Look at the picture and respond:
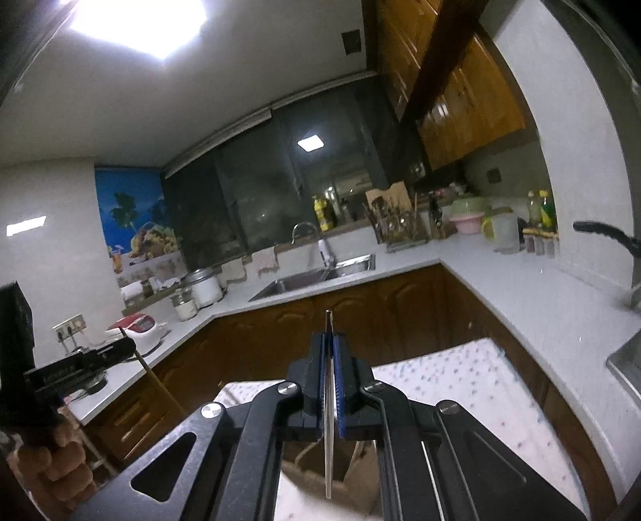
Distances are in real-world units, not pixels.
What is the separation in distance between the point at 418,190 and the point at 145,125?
2.184 metres

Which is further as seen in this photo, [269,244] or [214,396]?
[269,244]

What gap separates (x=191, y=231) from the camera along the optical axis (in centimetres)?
221.2

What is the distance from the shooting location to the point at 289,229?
2.015 metres

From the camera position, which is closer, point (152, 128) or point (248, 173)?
point (152, 128)

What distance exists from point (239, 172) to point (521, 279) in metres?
2.185

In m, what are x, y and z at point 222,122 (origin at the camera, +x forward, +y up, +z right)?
(1.738, 1.351, -0.911)

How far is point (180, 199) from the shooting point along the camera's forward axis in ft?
7.038

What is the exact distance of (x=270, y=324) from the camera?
4.738 ft

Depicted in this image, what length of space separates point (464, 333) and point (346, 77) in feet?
6.705

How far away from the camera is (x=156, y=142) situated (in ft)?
4.999

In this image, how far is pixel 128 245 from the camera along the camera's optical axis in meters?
1.556

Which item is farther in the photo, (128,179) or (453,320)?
(128,179)

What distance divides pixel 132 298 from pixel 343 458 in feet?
6.022

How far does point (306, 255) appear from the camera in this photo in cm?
186.8

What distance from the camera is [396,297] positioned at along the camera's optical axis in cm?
126.3

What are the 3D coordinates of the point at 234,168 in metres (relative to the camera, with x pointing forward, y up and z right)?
(2.000, 0.973, -0.835)

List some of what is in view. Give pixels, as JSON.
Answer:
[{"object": "thin flat metal utensil", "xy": [329, 433]}, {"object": "open box", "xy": [344, 477]}]
